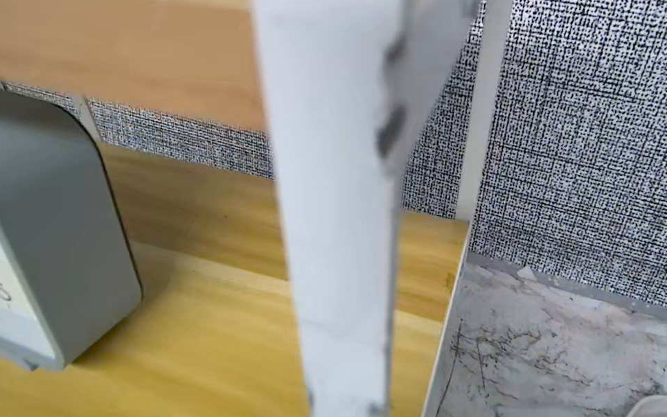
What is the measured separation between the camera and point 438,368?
0.214 metres

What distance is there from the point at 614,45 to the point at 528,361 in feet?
0.858

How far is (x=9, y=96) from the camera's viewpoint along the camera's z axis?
0.199m

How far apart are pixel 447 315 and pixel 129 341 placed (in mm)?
156

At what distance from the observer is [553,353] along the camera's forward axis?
393mm

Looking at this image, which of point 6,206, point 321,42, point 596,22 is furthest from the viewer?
point 596,22

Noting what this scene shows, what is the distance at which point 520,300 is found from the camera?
0.444 meters

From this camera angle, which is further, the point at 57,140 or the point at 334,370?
the point at 57,140

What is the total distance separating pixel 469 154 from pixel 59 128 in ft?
0.612

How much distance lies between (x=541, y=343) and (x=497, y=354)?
0.045 metres

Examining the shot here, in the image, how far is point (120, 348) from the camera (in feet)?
0.775

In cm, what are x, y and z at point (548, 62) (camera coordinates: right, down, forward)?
(19.1, -11.9, 39.1)

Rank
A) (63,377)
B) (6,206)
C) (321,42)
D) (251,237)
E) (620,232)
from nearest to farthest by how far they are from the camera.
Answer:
(321,42) → (6,206) → (63,377) → (251,237) → (620,232)

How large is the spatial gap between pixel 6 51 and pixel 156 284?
223mm

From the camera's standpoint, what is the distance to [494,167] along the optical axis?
0.459 metres

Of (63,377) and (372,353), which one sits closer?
(372,353)

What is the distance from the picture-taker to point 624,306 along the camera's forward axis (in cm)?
42.7

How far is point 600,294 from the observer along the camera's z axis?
442 mm

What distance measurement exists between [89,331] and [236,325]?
2.43 inches

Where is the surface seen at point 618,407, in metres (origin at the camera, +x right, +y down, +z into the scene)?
(0.239, 0.155, 0.349)

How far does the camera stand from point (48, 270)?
18.8 cm

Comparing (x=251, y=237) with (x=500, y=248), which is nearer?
(x=251, y=237)

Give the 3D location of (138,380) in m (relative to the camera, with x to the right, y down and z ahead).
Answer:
(-0.086, 0.073, 0.221)
